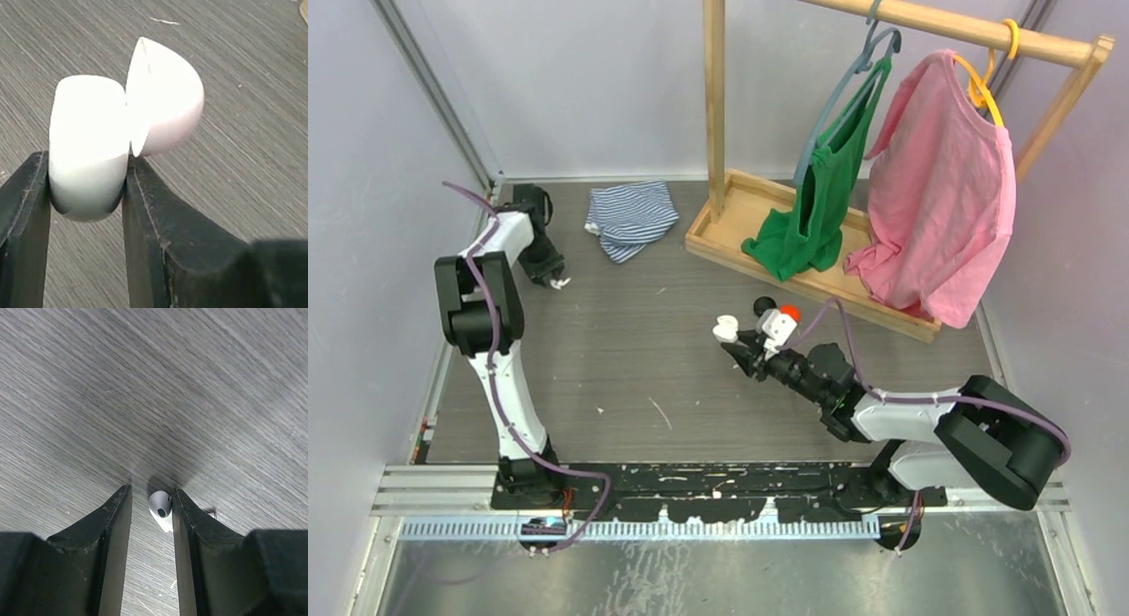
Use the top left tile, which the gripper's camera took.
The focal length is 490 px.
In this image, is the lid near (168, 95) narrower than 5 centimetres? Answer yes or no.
Yes

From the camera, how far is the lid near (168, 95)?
120 millimetres

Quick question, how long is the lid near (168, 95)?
29 millimetres

